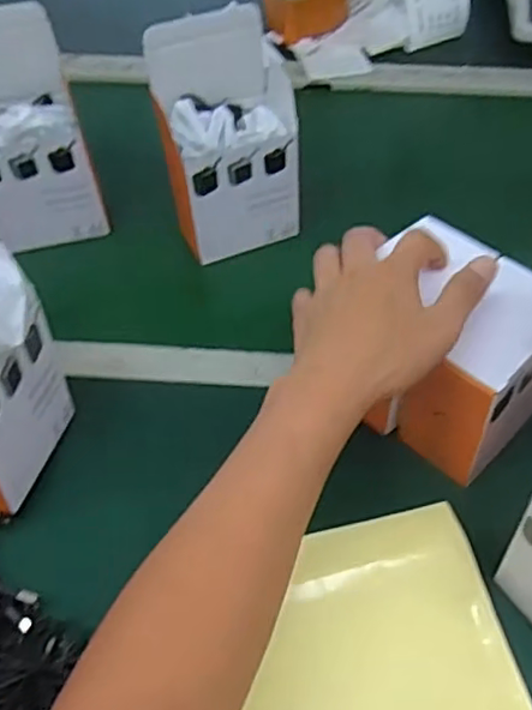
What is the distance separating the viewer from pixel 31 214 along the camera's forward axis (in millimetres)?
647

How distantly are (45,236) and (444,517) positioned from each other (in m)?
0.432

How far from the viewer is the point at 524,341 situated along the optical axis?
17.06 inches

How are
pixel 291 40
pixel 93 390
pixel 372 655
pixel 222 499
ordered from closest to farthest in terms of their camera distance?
pixel 222 499, pixel 372 655, pixel 93 390, pixel 291 40

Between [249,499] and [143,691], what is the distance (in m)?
0.093

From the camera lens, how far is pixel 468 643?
1.388 ft

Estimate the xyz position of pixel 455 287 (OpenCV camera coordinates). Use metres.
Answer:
(0.108, -0.038, 0.405)

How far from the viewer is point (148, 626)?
30.7cm

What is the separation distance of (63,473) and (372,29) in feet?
2.070

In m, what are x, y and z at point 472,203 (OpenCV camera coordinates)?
(0.258, -0.189, 0.890)

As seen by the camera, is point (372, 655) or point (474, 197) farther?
point (474, 197)

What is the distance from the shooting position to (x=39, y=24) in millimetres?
596

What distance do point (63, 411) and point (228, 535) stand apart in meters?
0.252

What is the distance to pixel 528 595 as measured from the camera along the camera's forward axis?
1.365ft

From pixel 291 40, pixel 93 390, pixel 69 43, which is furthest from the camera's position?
pixel 69 43

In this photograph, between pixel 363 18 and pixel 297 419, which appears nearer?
pixel 297 419

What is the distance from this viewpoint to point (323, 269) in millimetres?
445

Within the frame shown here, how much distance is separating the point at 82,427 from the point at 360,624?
257 millimetres

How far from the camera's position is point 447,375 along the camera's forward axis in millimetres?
428

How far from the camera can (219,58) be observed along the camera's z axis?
596 millimetres

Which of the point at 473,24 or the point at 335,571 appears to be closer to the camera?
the point at 335,571

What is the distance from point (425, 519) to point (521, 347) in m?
0.135

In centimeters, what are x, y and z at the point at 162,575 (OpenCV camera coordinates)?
(-4.6, 10.0, 32.1)
